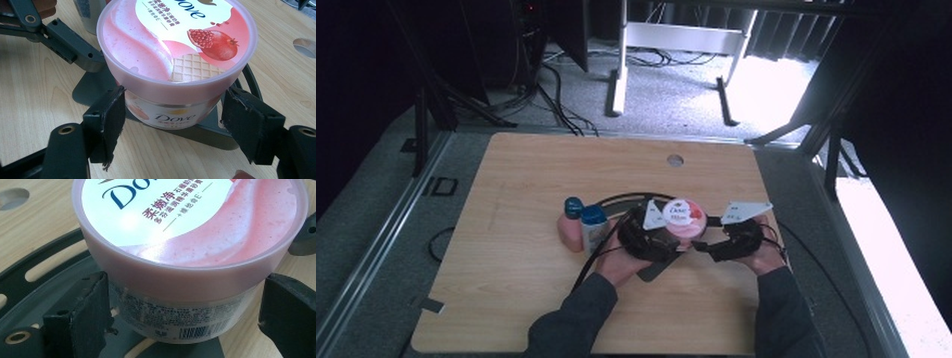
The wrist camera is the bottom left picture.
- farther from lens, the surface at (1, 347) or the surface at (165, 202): The surface at (165, 202)
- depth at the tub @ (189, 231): 75 mm
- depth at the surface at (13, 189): 336 mm
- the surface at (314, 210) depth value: 280 mm
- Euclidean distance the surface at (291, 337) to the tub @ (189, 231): 49 mm
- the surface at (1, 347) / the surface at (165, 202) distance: 65 mm
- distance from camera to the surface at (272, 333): 88 mm
